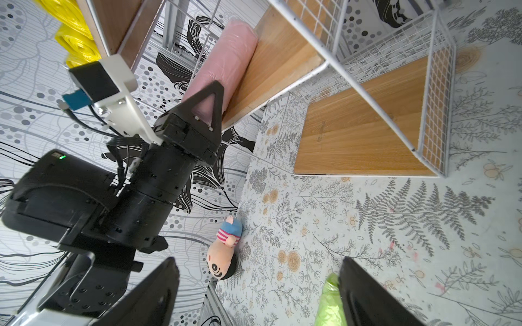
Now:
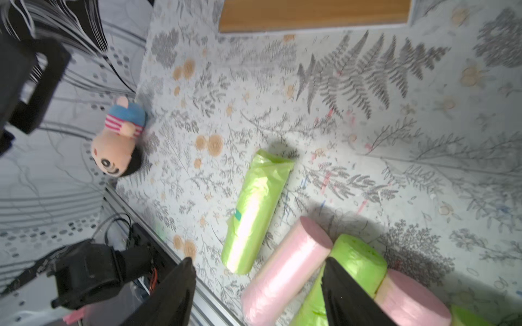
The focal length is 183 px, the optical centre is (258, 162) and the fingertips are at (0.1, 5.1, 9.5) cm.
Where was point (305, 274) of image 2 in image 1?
out of view
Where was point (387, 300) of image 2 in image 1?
out of view
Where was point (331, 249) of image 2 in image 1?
out of view
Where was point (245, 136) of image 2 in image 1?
[318, 257]
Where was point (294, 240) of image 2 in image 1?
out of view
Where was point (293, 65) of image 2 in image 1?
[352, 200]
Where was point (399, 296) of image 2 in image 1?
out of view
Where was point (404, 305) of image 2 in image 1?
out of view
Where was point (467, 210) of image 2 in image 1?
out of view
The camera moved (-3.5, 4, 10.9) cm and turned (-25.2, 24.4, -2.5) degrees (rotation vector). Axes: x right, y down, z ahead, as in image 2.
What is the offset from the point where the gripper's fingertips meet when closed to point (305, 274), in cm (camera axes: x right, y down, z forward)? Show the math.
Match in image 1: out of view, so can't triangulate
Depth ~ 20.8 cm
Right of the camera ~ 5.3 cm
Down from the camera ~ 11.8 cm
Offset = (right, down, depth) - fingertips = (5.3, 11.8, 20.8) - (0.1, 5.1, 9.5) = (5.2, 6.7, 11.3) cm
Between the fingers? no
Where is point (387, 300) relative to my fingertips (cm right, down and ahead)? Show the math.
Match in image 1: out of view, so can't triangulate
Depth ~ 16.9 cm
Right of the camera ~ 11.9 cm
Down from the camera ~ 11.9 cm
Offset = (right, down, depth) - fingertips = (11.9, 11.9, 16.9) - (0.1, 5.1, 9.5) = (11.8, 6.8, 7.4) cm
Between the fingers? no
